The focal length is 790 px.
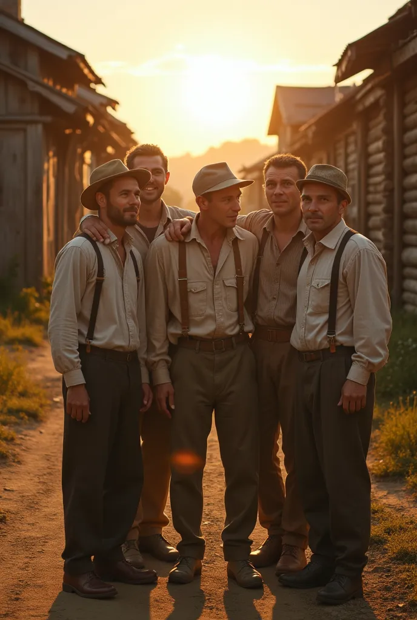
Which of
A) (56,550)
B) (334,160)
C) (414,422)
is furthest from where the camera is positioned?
(334,160)

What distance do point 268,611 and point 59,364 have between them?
5.68 feet

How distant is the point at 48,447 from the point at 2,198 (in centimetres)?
826

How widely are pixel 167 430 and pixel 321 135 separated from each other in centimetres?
1481

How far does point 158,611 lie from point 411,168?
27.2ft

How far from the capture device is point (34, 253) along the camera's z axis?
14742 millimetres

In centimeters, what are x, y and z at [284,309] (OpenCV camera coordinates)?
(47, -1, 486)

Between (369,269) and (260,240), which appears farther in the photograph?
(260,240)

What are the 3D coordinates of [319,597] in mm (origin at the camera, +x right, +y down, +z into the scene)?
(604, 1561, 4285)

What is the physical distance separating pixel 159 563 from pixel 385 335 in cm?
208

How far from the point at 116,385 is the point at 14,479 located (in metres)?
2.51

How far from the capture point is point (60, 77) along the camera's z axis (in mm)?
17812

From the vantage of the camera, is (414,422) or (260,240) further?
(414,422)

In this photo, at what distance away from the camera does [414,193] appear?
430 inches

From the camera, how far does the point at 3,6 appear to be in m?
16.0

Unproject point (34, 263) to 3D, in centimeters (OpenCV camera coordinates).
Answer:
(-326, -88, 1481)

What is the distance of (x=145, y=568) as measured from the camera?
4898mm

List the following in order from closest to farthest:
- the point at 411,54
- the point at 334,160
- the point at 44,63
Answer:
1. the point at 411,54
2. the point at 44,63
3. the point at 334,160

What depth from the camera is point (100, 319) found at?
444cm

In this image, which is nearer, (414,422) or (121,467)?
(121,467)

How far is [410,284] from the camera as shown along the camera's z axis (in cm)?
1117

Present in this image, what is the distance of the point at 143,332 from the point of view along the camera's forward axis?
15.8 ft

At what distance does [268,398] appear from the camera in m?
4.98
